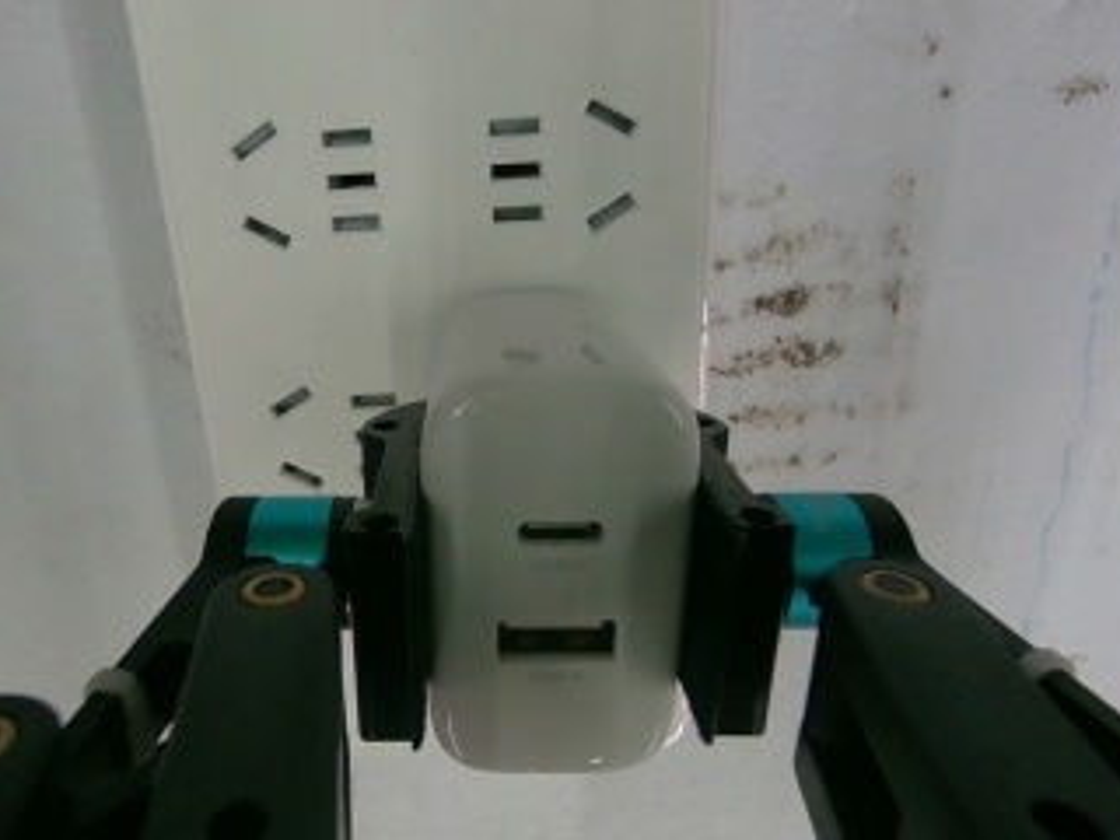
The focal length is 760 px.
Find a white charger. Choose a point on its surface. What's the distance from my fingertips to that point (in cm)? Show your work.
Where the fingertips would meet: pixel (517, 463), depth ≈ 11.2 cm
White charger: pixel (558, 435), depth ≈ 8.0 cm
Ahead = object depth − fingertip depth = 8.0 − 11.2 = -3.2 cm
Right of the fingertips ≈ 0.2 cm
Down from the fingertips ≈ -0.5 cm
Total distance = √(ahead² + right² + down²) = √((-3.2)² + 0.2² + (-0.5)²) = 3.2 cm
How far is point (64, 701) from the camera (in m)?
0.192
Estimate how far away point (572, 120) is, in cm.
11.3
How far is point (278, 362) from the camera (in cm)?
12.8
